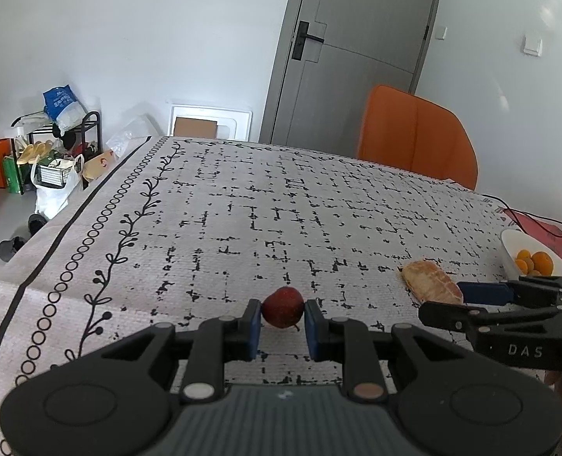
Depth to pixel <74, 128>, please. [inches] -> about 50.7 in
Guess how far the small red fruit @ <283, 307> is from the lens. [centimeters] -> about 14.3 cm
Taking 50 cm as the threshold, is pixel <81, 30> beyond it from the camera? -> yes
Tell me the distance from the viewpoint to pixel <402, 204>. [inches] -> about 14.9 in
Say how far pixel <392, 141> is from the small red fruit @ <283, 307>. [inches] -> about 27.8 in
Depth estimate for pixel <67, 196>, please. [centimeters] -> about 119.9 cm
